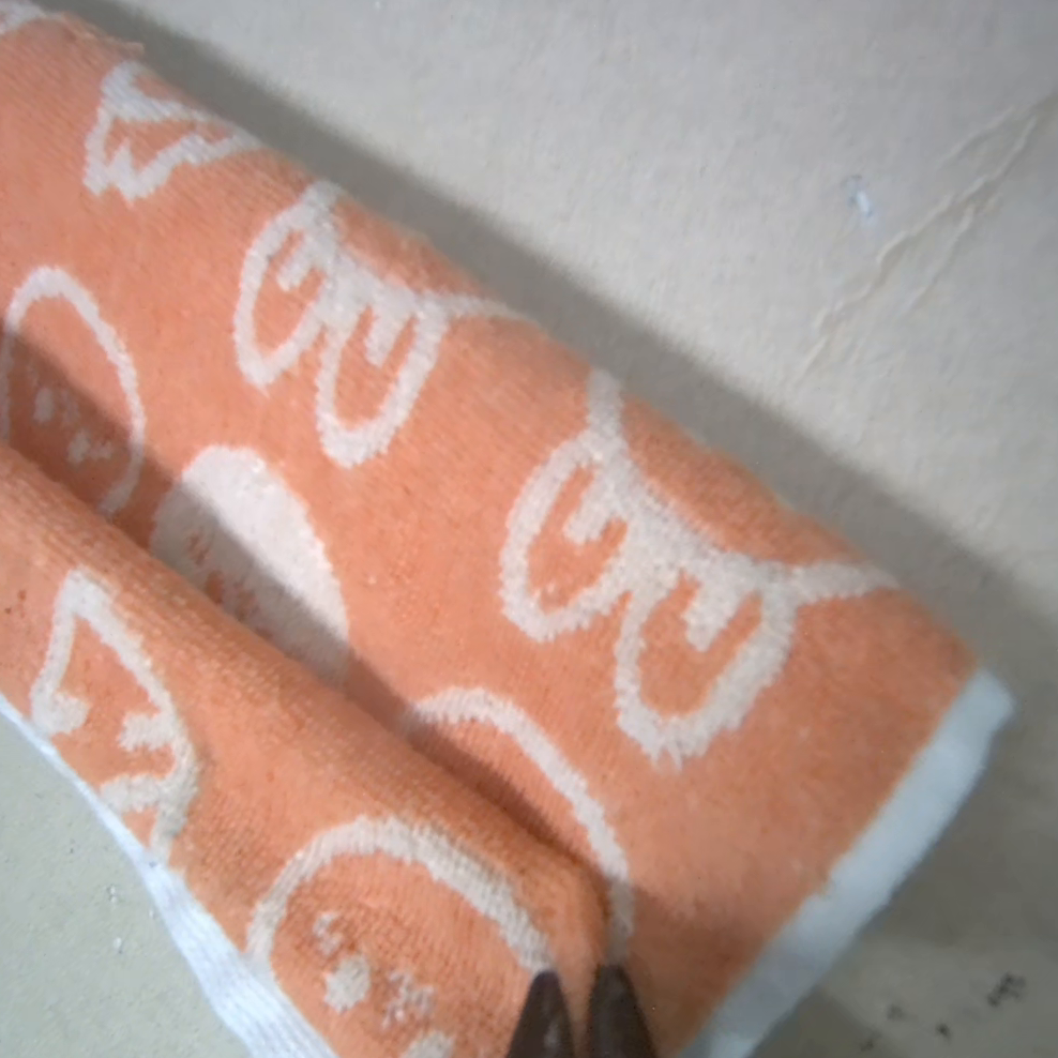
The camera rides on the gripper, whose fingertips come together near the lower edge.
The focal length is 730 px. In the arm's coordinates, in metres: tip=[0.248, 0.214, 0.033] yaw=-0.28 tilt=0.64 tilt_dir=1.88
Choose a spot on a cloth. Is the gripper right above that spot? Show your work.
Cloth: pixel (502, 706)
Going straight down, the gripper lands at: (572, 1023)
Offset right in the image ≈ -0.010 m
Offset up in the image ≈ 0.039 m
Image right, in the arm's axes = (cos(yaw), sin(yaw)) = (cos(-0.28), sin(-0.28)) = (0.961, -0.276)
Image up, in the arm's axes = (-sin(yaw), cos(yaw)) = (0.276, 0.961)
Move = offset right * image right + offset up * image up = -0.010 * (0.961, -0.276) + 0.039 * (0.276, 0.961) = (0.001, 0.040) m
New position = tip + move = (0.248, 0.214) + (0.001, 0.040) = (0.249, 0.254) m
Length of the move = sqrt(0.001^2 + 0.040^2) = 0.040 m
Lined up (within 0.02 m)? 0.040 >= 0.02, so no
